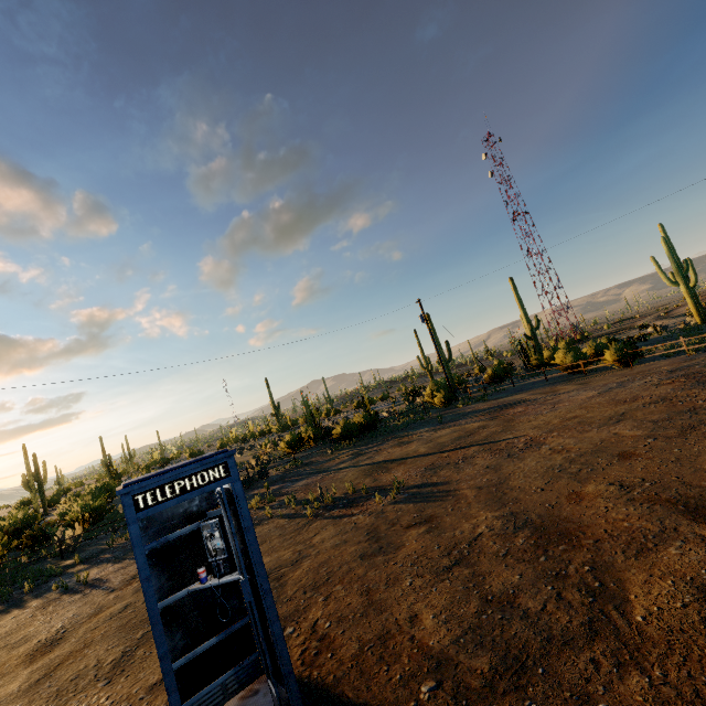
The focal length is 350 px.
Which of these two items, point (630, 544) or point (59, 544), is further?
point (59, 544)

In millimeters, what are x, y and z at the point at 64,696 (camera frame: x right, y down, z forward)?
(-4153, 4947, 5082)

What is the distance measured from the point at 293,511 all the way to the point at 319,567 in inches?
187

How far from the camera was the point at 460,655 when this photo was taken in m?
3.60

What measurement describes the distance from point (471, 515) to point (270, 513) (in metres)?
6.69

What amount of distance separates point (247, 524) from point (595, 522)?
5.01 metres

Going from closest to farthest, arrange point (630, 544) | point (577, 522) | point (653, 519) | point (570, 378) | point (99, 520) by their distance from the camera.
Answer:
point (630, 544), point (653, 519), point (577, 522), point (99, 520), point (570, 378)

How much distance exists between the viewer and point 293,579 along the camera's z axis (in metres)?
6.49

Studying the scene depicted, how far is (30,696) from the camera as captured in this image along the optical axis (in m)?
5.34

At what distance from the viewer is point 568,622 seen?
358 cm

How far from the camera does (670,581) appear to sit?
12.1ft

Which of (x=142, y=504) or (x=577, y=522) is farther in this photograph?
(x=577, y=522)

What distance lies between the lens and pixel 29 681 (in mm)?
5770

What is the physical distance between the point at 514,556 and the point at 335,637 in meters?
2.69

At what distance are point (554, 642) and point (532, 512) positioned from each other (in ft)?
9.91

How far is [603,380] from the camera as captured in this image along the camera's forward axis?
1772cm

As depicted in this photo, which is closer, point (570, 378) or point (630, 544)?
point (630, 544)

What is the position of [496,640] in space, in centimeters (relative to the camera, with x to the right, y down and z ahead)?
(149, 297, 365)

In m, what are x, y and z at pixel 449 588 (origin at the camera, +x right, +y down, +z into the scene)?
(1.30, 3.16, 4.74)

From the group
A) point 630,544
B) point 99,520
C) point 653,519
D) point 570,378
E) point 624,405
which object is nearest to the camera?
point 630,544

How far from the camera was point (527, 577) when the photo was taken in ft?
14.7

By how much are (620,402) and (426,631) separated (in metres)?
10.8

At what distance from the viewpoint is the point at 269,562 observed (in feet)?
25.0
